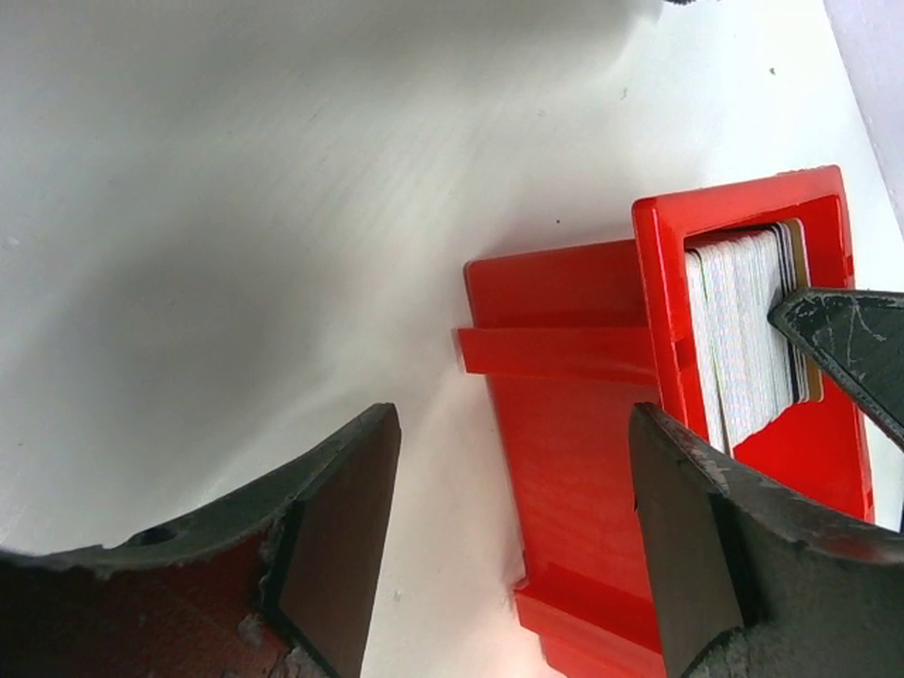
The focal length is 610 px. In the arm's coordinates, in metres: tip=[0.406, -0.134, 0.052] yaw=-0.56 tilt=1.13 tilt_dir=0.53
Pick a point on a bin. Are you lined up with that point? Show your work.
Bin: pixel (577, 424)
Where the gripper would land if it went straight down: (412, 409)
Error right in the image ≈ 0.029 m
Error up in the image ≈ -0.004 m
Image right, in the arm's axes = (cos(yaw), sin(yaw)) = (cos(-0.56), sin(-0.56)) = (0.847, -0.531)
Image up, in the arm's axes = (-sin(yaw), cos(yaw)) = (0.531, 0.847)
Move = error right · image right + error up · image up = 0.029 · (0.847, -0.531) + (-0.004) · (0.531, 0.847) = (0.022, -0.019) m
New position = tip + move = (0.406, -0.134) + (0.022, -0.019) = (0.428, -0.153) m
Distance to move = √(0.022² + (-0.019)²) = 0.029 m
Lined up (within 0.02 m)? 0.029 ≥ 0.02, so no
